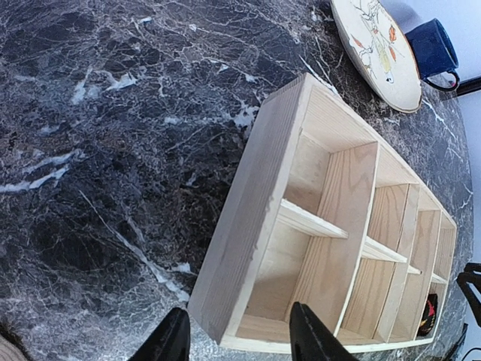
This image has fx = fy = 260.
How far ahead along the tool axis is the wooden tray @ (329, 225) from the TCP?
6.7 cm
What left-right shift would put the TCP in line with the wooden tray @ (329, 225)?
right 5.7 cm
